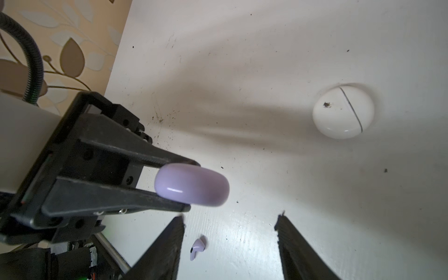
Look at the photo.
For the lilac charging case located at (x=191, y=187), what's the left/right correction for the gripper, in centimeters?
2.1 cm to the left.
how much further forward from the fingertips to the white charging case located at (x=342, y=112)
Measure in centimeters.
8.0 cm ahead.
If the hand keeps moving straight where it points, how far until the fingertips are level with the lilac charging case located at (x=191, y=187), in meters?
Around 0.009 m forward.
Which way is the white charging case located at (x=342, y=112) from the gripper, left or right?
The answer is right.
